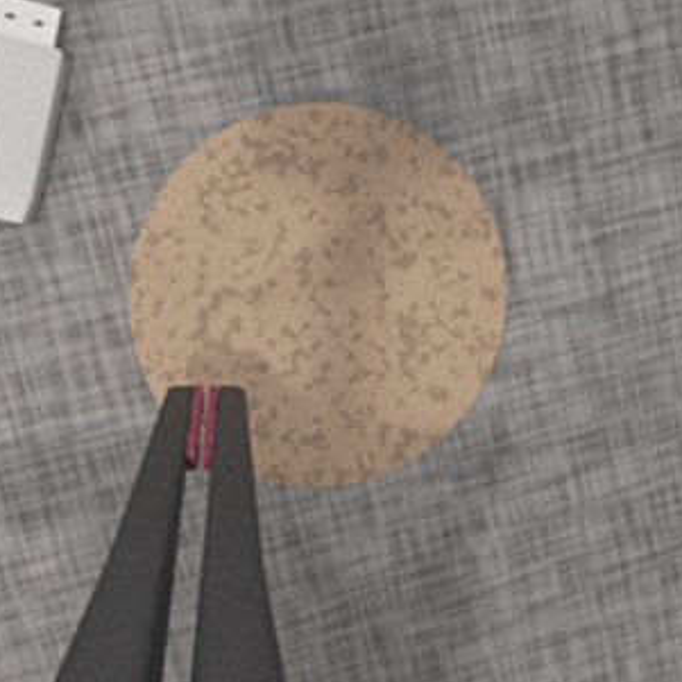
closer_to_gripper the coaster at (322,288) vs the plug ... coaster
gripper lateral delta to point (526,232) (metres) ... right 0.081
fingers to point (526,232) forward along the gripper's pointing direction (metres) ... 0.045
